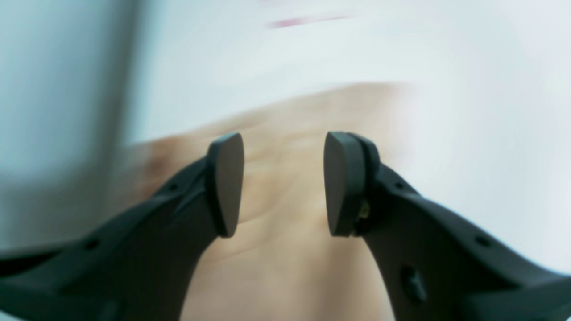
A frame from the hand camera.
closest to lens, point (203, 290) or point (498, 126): Point (498, 126)
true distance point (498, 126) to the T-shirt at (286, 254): 17.7 cm
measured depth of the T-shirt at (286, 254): 18.5 cm
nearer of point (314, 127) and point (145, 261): Point (145, 261)
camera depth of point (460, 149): 17.1 cm
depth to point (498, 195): 16.2 cm
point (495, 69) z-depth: 17.1 cm
